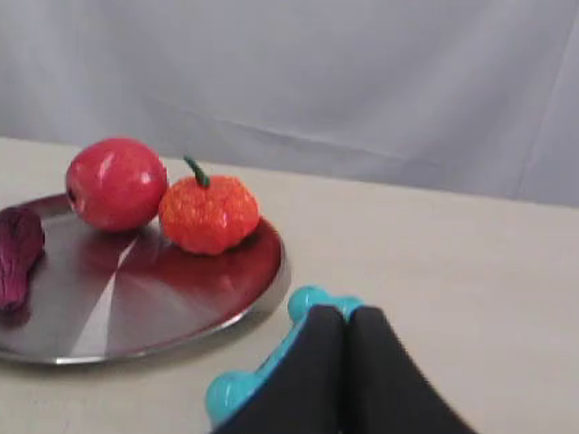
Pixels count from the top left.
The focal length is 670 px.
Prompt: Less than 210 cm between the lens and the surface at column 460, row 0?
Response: yep

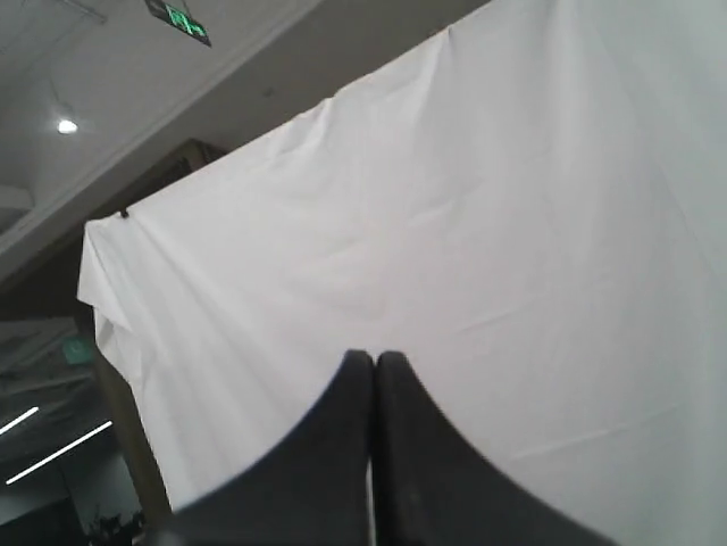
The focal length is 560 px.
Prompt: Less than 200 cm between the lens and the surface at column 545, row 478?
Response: yep

